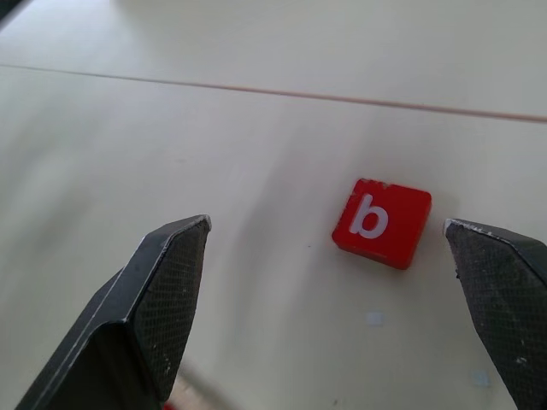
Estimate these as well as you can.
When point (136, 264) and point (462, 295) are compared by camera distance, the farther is point (462, 295).
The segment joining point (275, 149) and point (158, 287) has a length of 4.4 inches.
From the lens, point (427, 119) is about 5.7 inches away.
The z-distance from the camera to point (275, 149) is 6.5 inches.
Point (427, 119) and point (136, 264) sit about 5.2 inches from each other.
